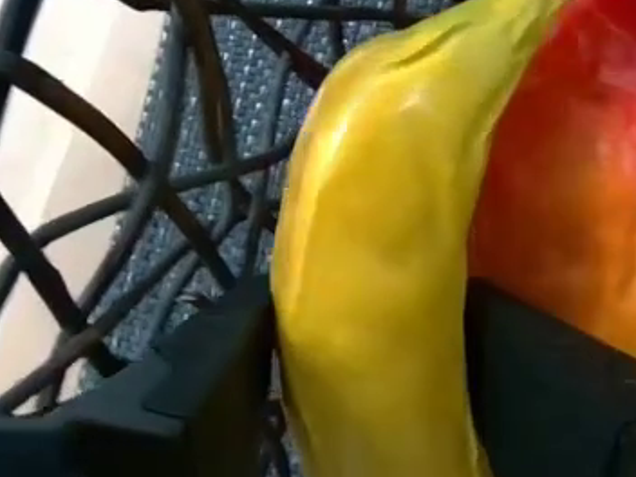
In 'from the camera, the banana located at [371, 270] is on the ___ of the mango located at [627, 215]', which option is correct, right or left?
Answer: Left.
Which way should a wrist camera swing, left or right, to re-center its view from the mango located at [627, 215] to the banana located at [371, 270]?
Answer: Left.
